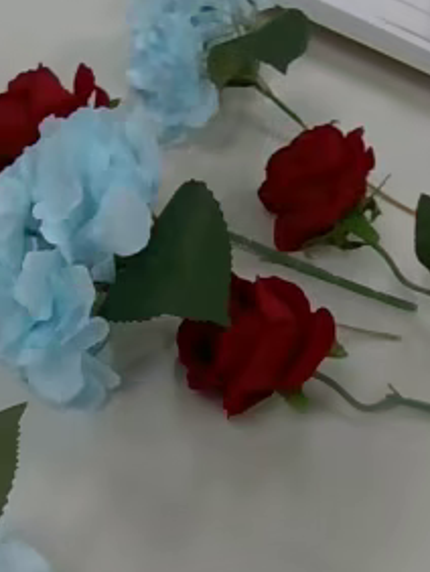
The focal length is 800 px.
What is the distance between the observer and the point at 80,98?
512 millimetres

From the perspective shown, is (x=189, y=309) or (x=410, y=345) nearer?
(x=189, y=309)

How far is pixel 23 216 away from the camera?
0.419 metres

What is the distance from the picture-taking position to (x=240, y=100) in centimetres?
65.3

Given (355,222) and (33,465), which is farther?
(355,222)

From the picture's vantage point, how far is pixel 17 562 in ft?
1.230

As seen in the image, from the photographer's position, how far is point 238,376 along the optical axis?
0.435 metres

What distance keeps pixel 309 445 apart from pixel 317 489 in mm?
29

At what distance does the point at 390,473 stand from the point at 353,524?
1.80 inches

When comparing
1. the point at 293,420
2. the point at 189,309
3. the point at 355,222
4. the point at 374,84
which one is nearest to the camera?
the point at 189,309

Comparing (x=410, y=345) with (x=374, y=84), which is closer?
(x=410, y=345)

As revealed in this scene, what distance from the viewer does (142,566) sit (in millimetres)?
396

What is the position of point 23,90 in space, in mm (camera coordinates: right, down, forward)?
(-117, -119, 495)

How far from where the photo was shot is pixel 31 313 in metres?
0.400

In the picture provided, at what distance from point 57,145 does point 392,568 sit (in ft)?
0.968

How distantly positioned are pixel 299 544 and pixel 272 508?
0.97 inches

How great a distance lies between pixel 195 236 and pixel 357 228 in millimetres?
193

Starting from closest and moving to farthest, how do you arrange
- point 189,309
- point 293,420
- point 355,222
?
point 189,309 < point 293,420 < point 355,222

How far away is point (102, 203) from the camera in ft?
1.346

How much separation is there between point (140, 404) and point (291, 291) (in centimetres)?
10.9

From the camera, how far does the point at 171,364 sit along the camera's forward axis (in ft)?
1.564

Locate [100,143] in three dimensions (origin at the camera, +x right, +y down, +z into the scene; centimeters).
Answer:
(-6.0, -7.4, 42.3)

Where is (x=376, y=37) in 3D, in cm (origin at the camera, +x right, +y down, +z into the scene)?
(14.1, -21.7, 71.5)
